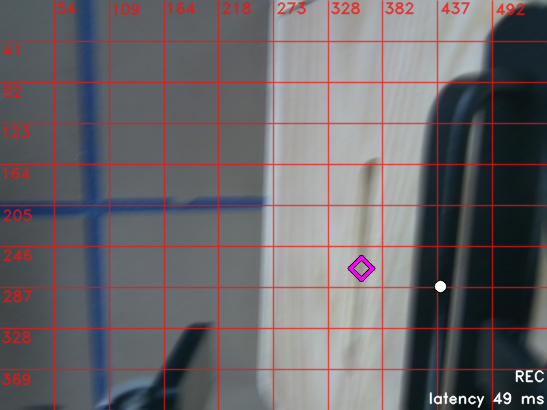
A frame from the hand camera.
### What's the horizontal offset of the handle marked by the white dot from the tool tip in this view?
0.028 meters right

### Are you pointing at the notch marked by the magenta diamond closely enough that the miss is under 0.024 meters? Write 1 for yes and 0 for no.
1

